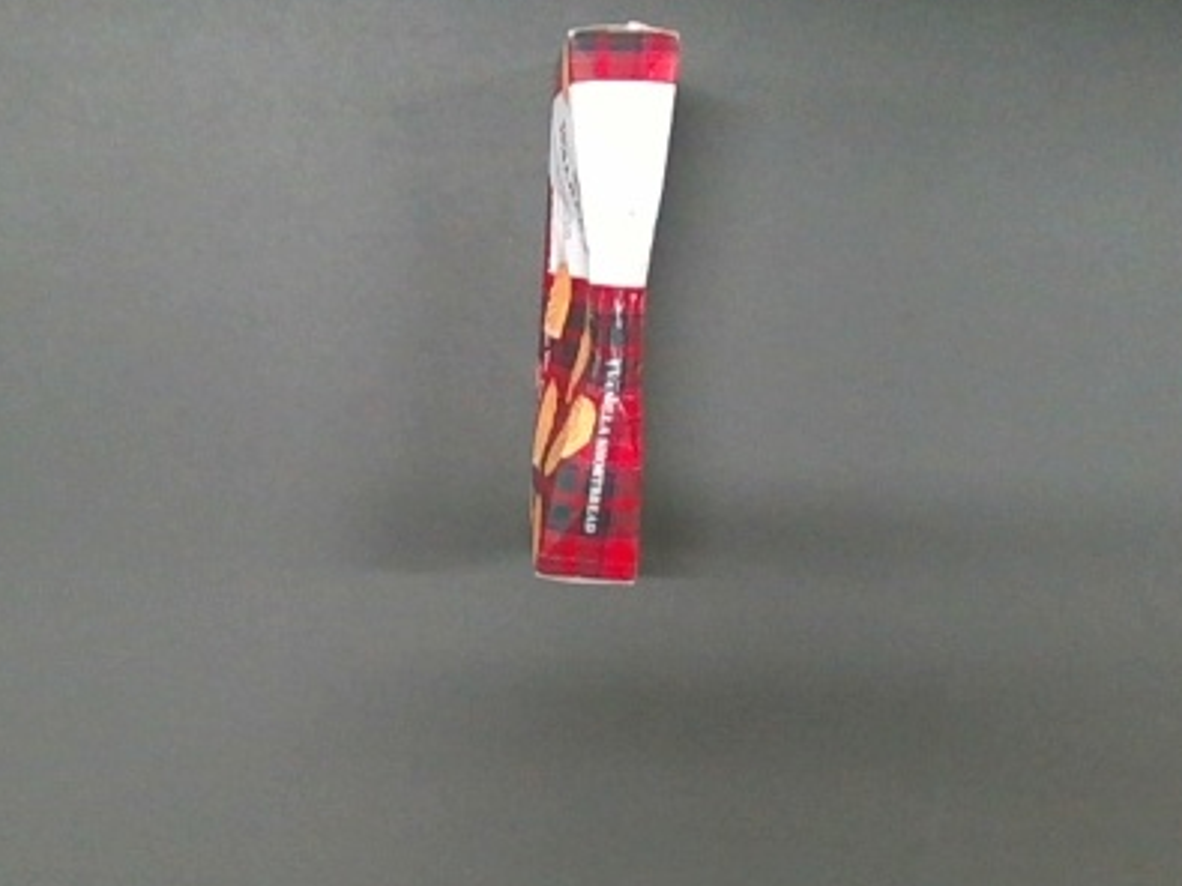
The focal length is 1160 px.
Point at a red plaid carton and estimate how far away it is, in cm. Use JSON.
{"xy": [611, 115], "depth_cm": 43.0}
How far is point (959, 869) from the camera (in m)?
0.620
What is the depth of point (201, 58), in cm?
51.5
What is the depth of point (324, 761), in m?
0.608
